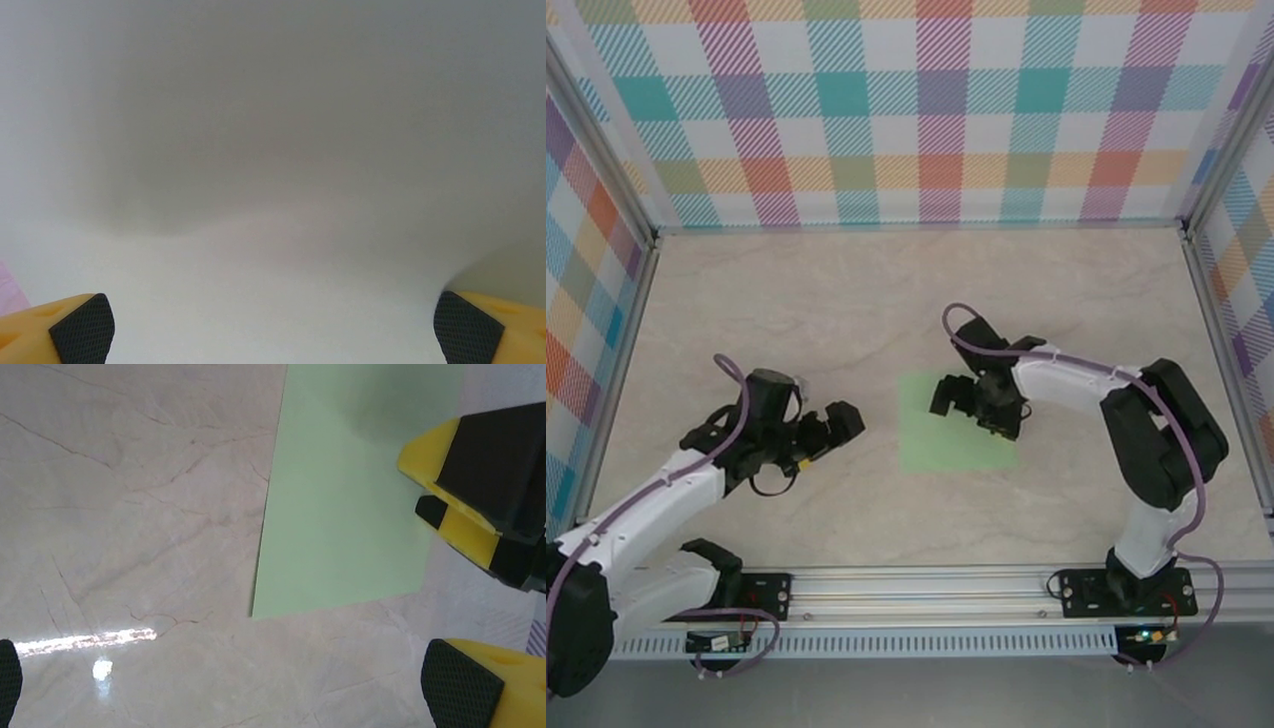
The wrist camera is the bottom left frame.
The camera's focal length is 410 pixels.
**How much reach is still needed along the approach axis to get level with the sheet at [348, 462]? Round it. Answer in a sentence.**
The sheet at [348, 462] is 0.16 meters ahead.

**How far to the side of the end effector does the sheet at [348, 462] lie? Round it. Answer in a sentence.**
My estimate is 0.08 meters to the right.

